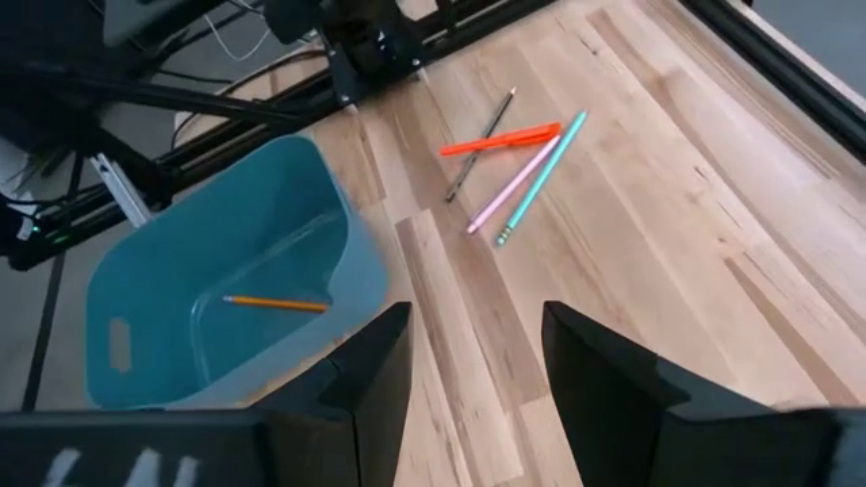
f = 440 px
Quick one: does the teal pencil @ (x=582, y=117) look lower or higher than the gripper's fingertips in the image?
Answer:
higher
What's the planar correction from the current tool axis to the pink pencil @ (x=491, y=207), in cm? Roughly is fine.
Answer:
right: 4 centimeters, down: 7 centimeters
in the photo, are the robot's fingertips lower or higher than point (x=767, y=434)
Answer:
higher
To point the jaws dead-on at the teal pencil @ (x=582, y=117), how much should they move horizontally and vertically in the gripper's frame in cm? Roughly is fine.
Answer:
right: 15 centimeters, up: 2 centimeters
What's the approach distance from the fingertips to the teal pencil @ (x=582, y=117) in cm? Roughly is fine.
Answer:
41 centimeters
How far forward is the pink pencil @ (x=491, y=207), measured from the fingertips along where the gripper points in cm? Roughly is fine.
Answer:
36 centimeters
